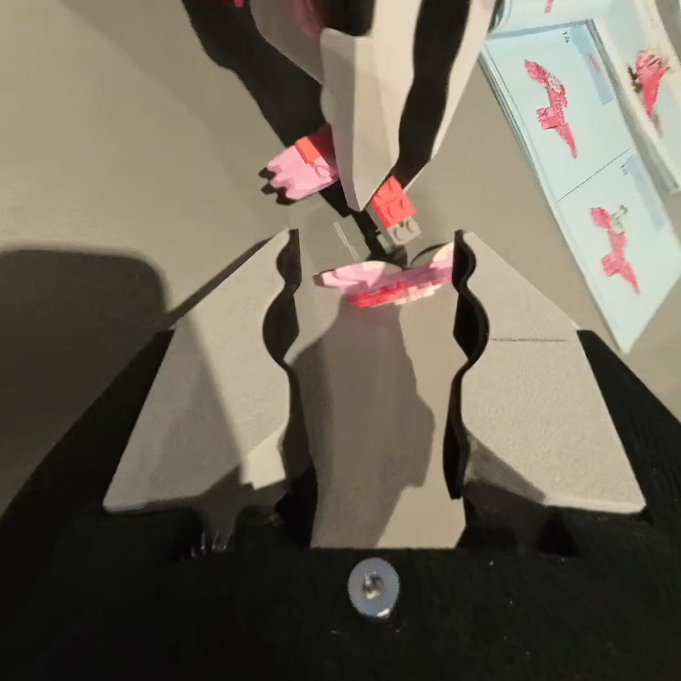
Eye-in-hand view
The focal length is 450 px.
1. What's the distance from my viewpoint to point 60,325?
The camera is 12.5 cm from point 60,325.
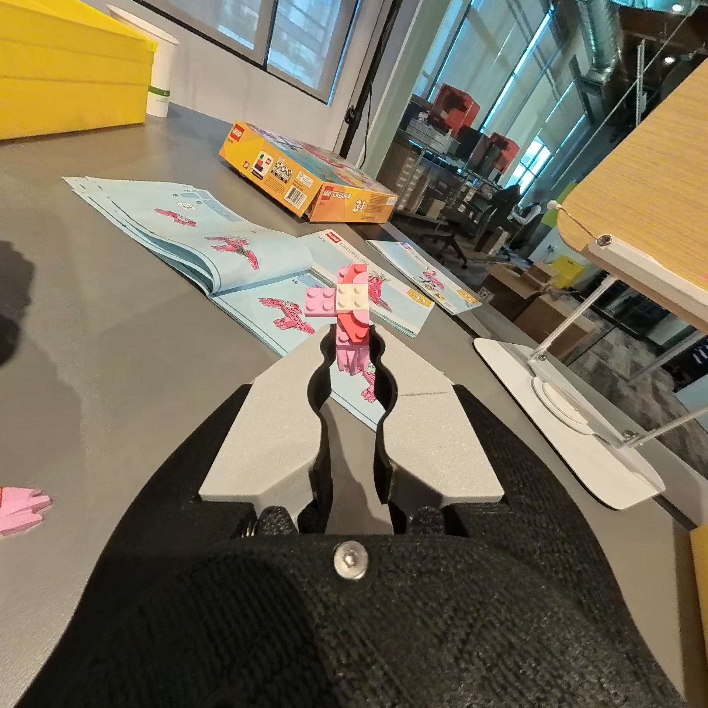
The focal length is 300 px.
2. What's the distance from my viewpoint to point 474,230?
The camera is 359.6 cm from point 474,230.
